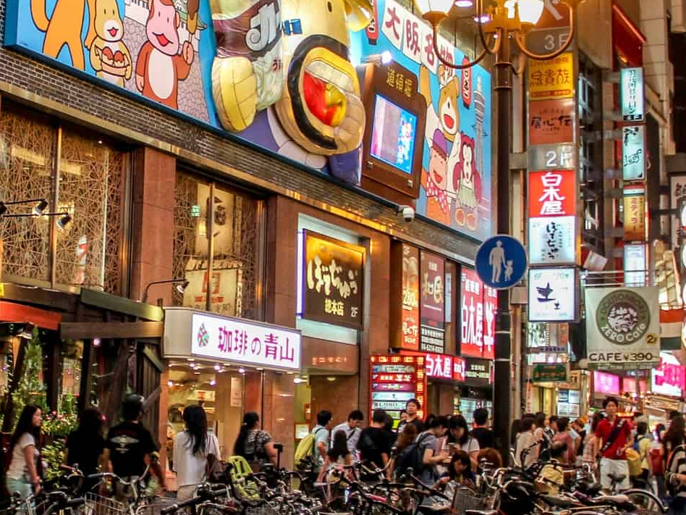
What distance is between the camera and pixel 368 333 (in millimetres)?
31684

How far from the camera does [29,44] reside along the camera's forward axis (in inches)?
791

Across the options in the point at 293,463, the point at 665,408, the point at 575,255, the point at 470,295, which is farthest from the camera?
the point at 665,408

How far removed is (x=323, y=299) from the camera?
1171 inches

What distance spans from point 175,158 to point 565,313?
10799mm

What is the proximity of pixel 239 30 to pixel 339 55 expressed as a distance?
4174 mm

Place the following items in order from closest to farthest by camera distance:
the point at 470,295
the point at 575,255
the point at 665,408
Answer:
the point at 575,255 → the point at 470,295 → the point at 665,408

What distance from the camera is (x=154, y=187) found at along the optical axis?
23.4 meters

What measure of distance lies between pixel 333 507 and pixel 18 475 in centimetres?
326

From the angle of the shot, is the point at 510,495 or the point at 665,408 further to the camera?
the point at 665,408

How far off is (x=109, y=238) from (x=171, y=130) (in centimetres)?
254

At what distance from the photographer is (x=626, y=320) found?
2670 centimetres

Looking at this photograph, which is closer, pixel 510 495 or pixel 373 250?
pixel 510 495

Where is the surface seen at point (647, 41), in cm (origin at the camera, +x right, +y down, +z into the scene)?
(1707, -1209, 7186)

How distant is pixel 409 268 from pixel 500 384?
19.0 m

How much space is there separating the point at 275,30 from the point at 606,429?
10734 mm

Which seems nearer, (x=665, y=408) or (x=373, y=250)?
(x=373, y=250)

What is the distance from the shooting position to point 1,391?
19635 mm

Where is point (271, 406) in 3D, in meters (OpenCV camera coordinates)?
(-1.48, 3.09, 26.92)

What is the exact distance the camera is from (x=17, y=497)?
1210 cm

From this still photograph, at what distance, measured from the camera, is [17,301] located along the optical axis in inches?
764

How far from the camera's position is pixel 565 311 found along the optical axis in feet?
99.5

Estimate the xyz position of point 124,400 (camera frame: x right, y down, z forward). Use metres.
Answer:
(-2.35, 1.53, 13.92)
